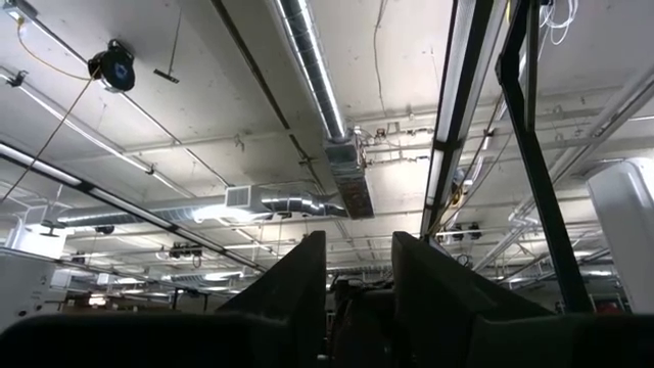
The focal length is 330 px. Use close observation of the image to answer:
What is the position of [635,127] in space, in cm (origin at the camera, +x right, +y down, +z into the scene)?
(211.6, -41.5, 227.4)

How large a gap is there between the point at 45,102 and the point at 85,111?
20.0 cm

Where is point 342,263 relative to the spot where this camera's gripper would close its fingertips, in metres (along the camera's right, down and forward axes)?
(0.170, 1.045, 4.533)

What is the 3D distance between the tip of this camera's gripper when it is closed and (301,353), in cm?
5.0

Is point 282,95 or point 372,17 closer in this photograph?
point 372,17

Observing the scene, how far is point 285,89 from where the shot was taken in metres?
2.01

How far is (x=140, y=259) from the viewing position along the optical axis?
456.7 cm

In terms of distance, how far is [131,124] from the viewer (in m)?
2.27

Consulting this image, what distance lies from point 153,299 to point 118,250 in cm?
82.8

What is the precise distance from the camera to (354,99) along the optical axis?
201.0 centimetres

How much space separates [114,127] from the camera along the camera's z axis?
2.30 m

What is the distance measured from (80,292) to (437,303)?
5.63 metres

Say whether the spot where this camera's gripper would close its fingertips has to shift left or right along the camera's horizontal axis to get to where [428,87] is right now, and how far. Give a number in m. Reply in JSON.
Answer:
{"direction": "right", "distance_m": 0.560}

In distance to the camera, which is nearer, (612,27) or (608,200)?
(612,27)

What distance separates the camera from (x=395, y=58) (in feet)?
5.70

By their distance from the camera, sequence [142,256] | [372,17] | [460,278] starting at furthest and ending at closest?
[142,256]
[372,17]
[460,278]

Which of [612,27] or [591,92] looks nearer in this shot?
[612,27]

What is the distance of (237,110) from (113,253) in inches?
138.96

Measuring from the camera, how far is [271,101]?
2094 mm

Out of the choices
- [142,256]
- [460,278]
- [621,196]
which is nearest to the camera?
[460,278]

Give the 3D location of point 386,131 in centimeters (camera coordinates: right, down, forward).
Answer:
(38.8, -38.1, 226.8)

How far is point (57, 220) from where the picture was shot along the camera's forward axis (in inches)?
133.53

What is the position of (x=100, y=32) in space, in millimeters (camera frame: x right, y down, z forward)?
(-1142, -771, 1631)

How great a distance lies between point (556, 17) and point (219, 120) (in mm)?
2014

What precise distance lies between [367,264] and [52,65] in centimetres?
389.2

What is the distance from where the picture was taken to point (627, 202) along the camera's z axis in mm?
2580

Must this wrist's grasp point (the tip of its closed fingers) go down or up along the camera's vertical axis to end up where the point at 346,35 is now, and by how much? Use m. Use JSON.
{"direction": "up", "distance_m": 0.760}
